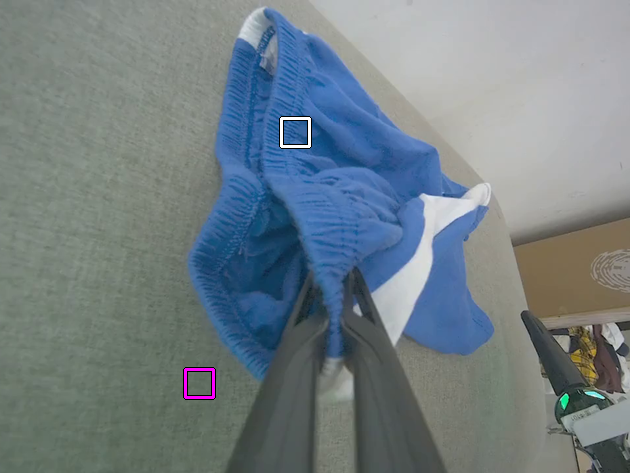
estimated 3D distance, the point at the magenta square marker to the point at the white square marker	12.8cm
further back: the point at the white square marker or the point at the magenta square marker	the point at the white square marker
